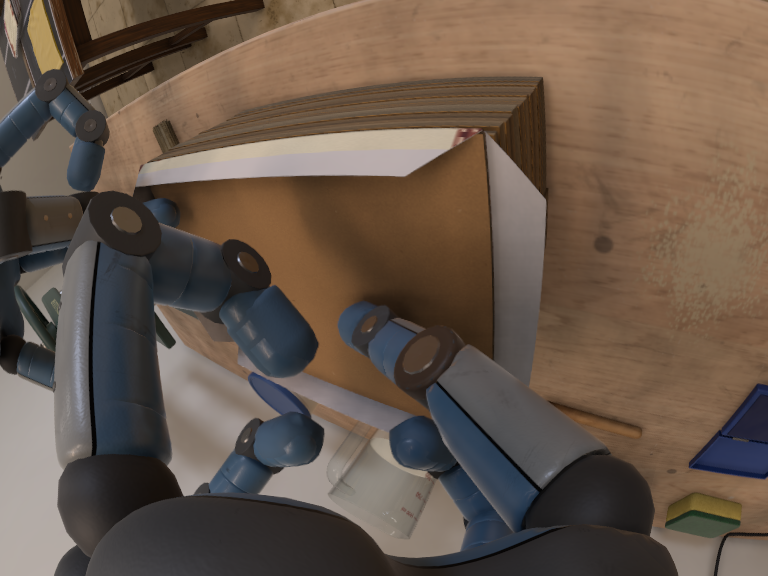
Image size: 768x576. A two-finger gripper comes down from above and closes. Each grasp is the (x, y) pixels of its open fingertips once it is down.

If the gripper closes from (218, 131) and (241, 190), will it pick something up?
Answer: Yes

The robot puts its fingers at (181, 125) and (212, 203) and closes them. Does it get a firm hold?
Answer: Yes

